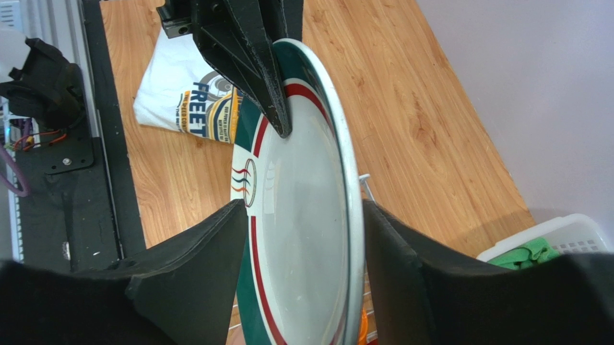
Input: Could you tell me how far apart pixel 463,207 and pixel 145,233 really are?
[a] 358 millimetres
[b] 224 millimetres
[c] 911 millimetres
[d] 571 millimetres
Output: d
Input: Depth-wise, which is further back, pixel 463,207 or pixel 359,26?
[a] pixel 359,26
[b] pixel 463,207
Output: a
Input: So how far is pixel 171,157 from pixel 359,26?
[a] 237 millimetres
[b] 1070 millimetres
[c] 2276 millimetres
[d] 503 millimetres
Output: d
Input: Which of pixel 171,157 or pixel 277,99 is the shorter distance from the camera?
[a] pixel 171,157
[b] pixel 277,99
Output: b
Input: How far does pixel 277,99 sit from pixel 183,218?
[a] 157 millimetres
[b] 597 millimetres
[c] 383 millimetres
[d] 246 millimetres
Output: c
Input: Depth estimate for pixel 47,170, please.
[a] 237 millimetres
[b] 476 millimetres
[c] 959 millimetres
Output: b
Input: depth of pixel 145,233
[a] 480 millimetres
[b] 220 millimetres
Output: a
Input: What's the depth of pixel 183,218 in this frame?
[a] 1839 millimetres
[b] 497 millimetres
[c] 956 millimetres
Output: b
